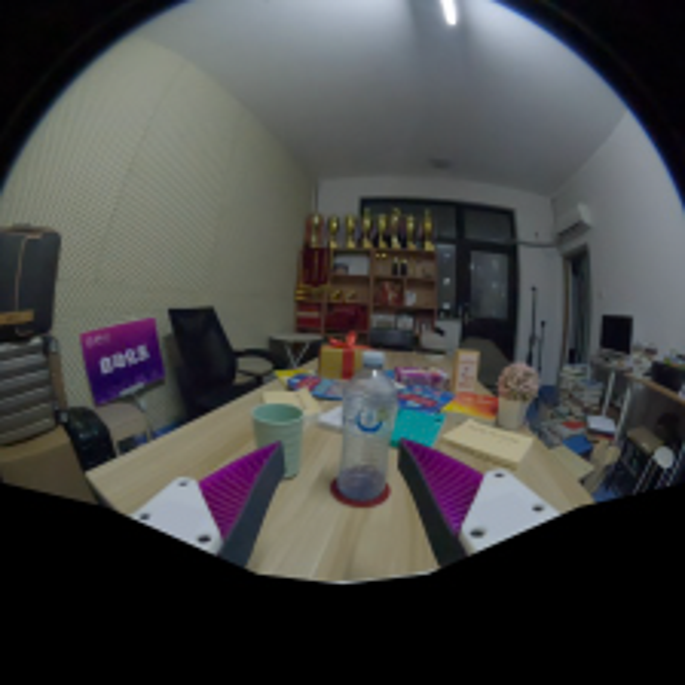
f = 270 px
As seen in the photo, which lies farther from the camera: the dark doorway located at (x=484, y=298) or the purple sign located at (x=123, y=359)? dark doorway
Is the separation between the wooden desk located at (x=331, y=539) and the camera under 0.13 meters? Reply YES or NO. NO
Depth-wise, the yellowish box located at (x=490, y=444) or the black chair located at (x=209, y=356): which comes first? yellowish box
